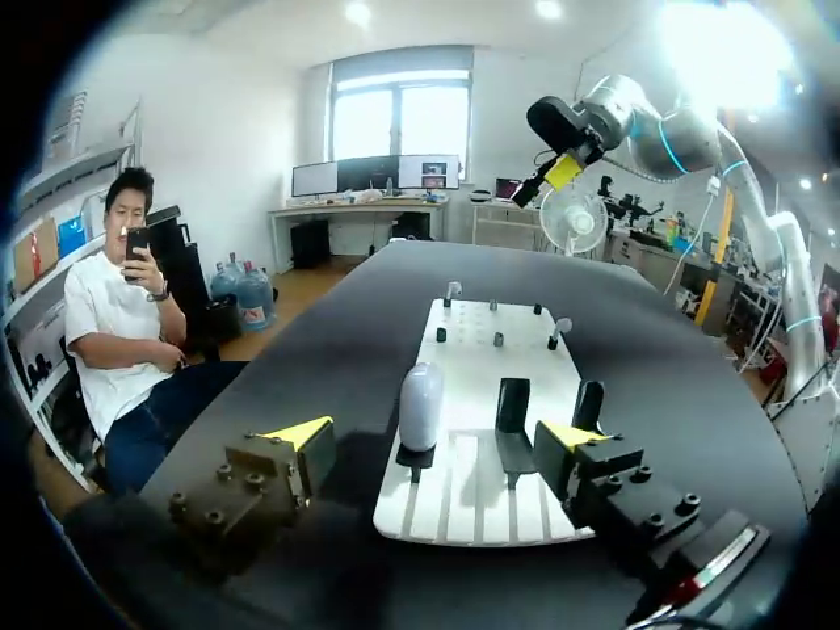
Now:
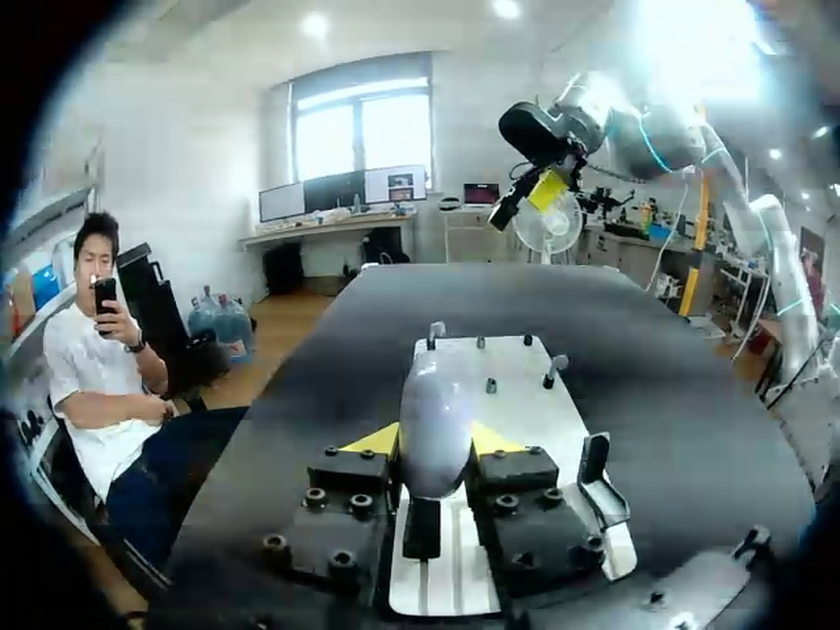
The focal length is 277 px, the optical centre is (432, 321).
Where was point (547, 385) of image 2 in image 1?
[551, 346]
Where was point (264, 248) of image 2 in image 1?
[293, 222]
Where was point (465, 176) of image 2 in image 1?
[498, 170]
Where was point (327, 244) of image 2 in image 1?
[356, 224]
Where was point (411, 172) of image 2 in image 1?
[445, 161]
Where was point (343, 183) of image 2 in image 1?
[377, 165]
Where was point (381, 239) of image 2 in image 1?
[410, 224]
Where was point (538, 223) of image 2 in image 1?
[565, 222]
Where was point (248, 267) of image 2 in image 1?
[276, 238]
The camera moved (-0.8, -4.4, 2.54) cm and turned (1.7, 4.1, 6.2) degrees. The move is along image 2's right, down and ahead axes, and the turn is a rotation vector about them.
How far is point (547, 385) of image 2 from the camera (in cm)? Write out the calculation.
Match in image 1: (551, 346)
Lens distortion: too large to triangulate
Estimated depth ≈ 25.5 cm
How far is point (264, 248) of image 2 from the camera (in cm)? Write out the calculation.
Match in image 1: (293, 222)
Lens distortion: too large to triangulate
Estimated depth ≈ 252.8 cm
